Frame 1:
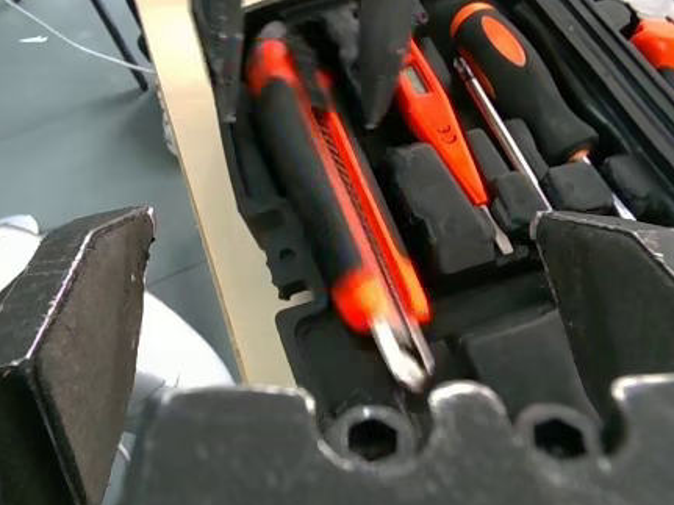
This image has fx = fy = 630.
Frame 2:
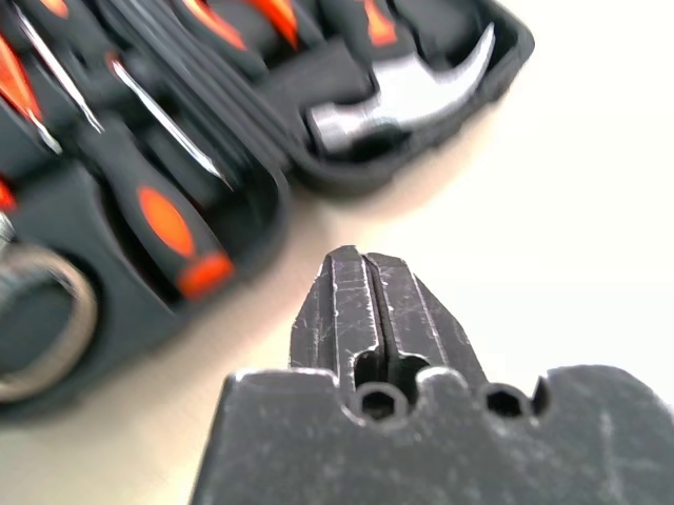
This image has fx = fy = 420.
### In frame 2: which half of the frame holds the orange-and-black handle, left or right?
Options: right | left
left

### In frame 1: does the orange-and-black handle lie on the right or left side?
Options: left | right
right

